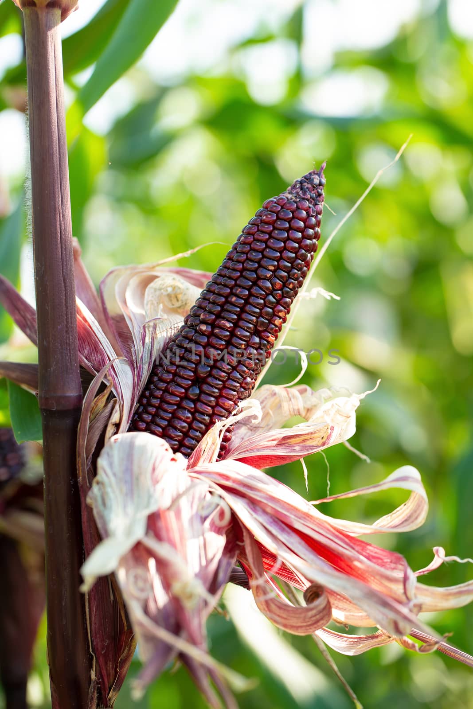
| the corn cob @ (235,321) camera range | 17.2 inches |
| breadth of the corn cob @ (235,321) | 1.6 inches |
